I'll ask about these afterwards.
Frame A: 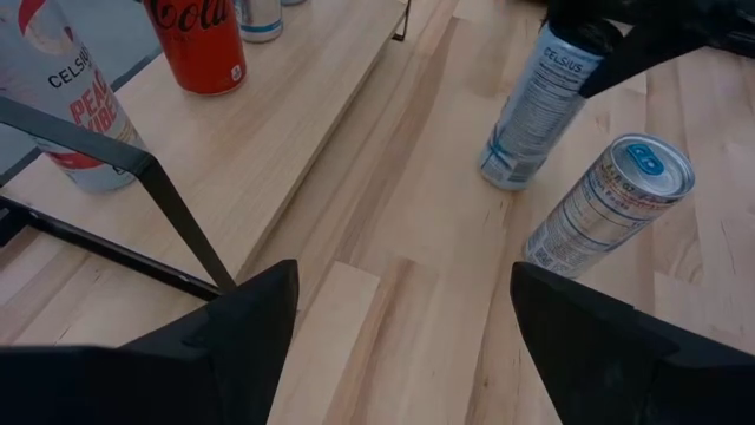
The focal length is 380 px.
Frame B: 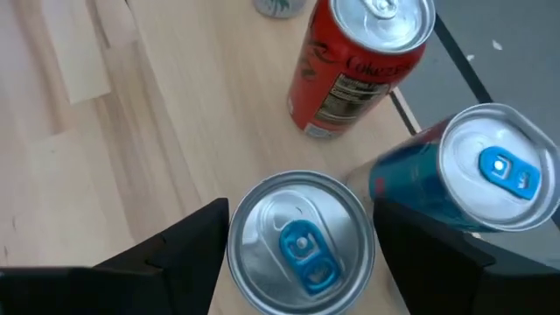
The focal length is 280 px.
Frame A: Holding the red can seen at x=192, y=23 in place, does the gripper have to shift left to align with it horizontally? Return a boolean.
True
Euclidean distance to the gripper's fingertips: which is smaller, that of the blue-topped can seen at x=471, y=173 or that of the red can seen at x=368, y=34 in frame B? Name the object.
blue-topped can
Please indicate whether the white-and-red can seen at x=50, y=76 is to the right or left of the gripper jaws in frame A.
left
